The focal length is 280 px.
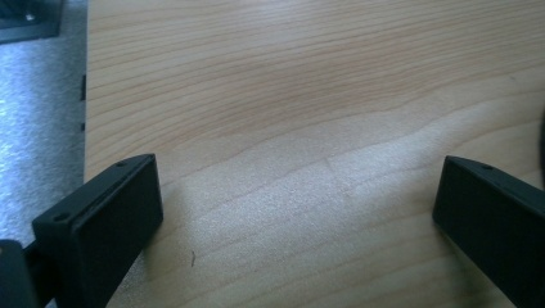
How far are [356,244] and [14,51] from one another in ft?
4.363

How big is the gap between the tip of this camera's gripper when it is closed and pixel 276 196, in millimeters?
16

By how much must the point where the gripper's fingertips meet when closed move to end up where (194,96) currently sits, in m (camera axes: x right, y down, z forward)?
(-0.043, -0.032, 0.007)

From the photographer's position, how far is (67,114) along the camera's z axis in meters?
0.854

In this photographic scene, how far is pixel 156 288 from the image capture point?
3.46 inches

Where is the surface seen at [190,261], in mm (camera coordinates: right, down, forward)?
(-27, 35, 92)

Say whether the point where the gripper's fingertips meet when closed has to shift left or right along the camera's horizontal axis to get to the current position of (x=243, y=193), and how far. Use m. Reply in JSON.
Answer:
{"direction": "left", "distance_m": 0.020}

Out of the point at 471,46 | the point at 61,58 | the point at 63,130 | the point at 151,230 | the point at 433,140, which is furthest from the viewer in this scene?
the point at 61,58

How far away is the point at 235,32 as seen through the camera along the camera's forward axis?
0.137 m

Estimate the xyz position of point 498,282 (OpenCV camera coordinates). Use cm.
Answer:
(5.5, 3.1, 6.7)

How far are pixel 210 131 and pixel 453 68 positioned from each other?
0.379 feet

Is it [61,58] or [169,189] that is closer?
[169,189]

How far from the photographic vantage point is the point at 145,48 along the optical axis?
13.2 cm

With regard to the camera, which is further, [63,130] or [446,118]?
[63,130]

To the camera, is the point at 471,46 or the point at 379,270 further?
the point at 471,46

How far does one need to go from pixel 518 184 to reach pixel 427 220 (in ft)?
0.117

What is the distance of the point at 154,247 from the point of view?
9.3 centimetres

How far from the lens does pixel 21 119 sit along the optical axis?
843mm

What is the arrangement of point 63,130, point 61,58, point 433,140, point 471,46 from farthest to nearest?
1. point 61,58
2. point 63,130
3. point 471,46
4. point 433,140

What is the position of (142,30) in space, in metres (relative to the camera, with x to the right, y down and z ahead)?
(-0.065, -0.062, 0.137)

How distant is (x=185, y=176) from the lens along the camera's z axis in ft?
0.343

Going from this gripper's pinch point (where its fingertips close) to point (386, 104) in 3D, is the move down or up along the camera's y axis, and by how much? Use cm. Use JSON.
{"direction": "up", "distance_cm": 2.9}

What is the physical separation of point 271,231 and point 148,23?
120mm

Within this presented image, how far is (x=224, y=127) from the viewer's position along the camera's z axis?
0.114 m

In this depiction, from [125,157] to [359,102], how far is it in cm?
9.8

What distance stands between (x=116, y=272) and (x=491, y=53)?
0.177 meters

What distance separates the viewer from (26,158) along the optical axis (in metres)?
0.788
